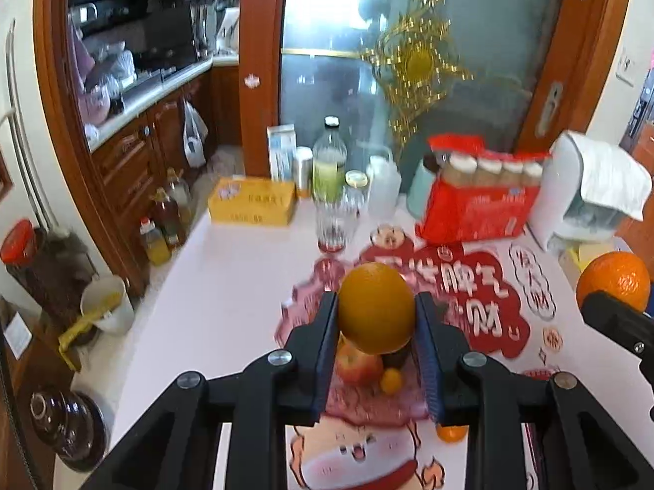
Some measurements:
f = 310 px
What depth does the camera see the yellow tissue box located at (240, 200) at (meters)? 0.599 m
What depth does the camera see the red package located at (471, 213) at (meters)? 0.607 m
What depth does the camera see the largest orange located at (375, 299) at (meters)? 0.111 m
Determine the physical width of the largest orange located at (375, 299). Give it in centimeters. 3.0 cm
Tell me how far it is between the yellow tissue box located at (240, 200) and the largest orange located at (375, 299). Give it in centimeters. 56.7 cm
